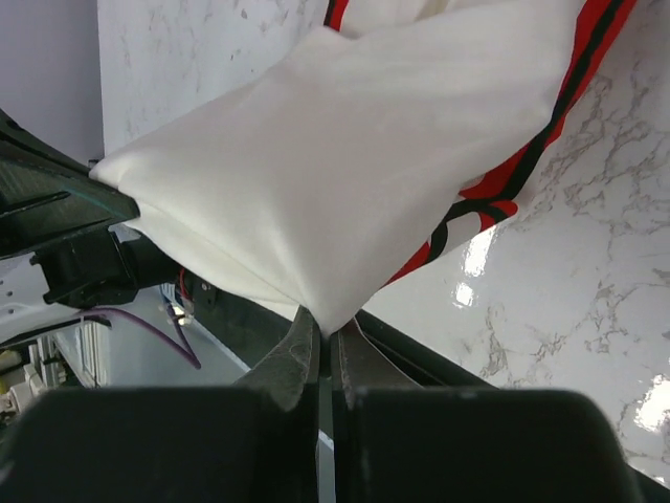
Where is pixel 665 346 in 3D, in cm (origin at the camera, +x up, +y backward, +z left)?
(-4.9, -21.3, -17.4)

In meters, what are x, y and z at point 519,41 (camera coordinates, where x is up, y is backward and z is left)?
(0.102, -0.196, -0.090)

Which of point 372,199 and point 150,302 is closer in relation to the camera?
point 372,199

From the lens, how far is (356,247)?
0.141 m

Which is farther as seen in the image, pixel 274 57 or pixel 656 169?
pixel 274 57

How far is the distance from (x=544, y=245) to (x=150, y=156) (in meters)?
0.228

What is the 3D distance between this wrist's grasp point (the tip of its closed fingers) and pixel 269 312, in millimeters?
296

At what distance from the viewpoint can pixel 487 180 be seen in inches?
9.37

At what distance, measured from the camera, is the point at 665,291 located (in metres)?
0.208

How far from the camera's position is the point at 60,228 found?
0.777ft

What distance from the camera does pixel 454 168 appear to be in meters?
0.171

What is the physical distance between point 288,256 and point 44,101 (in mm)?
695

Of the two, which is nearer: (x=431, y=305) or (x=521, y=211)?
(x=521, y=211)

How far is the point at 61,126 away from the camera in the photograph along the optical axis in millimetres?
657

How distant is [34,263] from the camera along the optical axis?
42.1 cm

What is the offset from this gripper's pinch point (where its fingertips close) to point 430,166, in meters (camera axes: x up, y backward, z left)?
(0.057, -0.023, -0.043)

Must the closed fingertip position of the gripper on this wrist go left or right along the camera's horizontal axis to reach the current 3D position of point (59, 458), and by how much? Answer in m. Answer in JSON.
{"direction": "left", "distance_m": 0.019}

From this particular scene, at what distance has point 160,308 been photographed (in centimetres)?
61.4

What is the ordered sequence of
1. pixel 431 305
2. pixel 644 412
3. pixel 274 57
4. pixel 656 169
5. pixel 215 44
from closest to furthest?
pixel 656 169
pixel 644 412
pixel 431 305
pixel 274 57
pixel 215 44

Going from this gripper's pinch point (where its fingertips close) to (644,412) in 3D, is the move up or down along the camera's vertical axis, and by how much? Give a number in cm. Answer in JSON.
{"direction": "down", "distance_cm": 6.8}

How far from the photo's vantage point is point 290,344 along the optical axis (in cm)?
10.1

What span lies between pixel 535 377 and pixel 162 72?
508mm

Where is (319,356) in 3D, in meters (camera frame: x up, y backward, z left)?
(-0.025, -0.099, 0.003)

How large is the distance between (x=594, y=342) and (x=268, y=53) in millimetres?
339

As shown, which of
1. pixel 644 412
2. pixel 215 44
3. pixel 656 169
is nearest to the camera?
pixel 656 169

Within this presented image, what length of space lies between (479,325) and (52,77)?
70.8 cm

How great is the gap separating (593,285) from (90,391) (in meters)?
0.257
